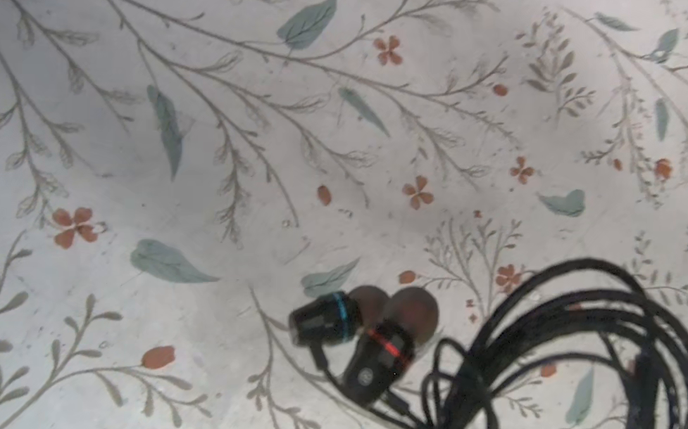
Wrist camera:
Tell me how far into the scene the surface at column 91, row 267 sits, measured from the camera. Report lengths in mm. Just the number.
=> 193
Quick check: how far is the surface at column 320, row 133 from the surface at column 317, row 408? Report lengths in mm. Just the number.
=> 107
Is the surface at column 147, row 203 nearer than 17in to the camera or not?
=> Yes
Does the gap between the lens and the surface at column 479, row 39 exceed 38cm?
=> No
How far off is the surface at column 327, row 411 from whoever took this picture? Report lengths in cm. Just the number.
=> 20.1
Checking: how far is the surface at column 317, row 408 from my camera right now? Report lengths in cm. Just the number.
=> 20.1
